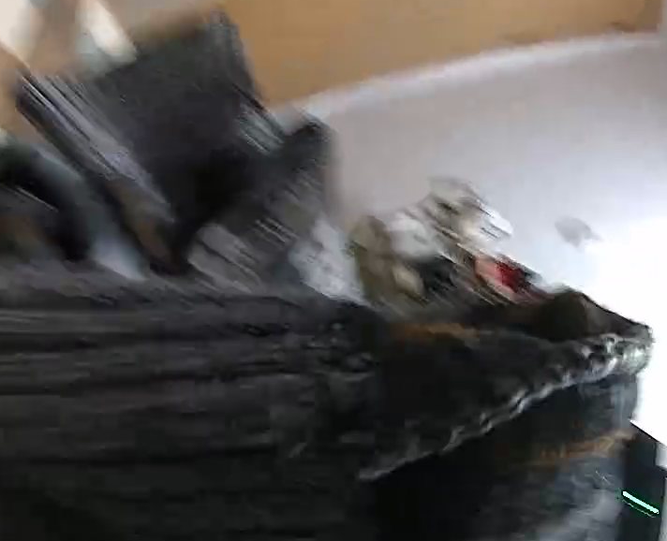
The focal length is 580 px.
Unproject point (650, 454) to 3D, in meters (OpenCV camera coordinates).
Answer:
(0.136, 0.073, 0.209)

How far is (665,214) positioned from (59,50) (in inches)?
84.74

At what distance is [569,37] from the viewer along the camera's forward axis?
2.229 meters

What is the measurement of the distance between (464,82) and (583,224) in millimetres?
805

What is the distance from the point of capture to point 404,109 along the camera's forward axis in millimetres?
2290

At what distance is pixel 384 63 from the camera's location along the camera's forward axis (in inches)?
86.49

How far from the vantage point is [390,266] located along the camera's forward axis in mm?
1629

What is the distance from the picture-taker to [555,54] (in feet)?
7.548

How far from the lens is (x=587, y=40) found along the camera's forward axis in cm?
225.4

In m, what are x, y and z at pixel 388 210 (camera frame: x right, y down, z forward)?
(0.192, -0.221, 2.065)

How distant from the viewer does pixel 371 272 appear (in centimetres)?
169.0

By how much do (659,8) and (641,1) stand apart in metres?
0.125

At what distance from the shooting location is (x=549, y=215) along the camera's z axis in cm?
198.7

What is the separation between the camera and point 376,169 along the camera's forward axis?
7.072 ft

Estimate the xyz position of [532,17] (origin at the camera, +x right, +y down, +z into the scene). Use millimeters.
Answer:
(760, -1084, 2104)
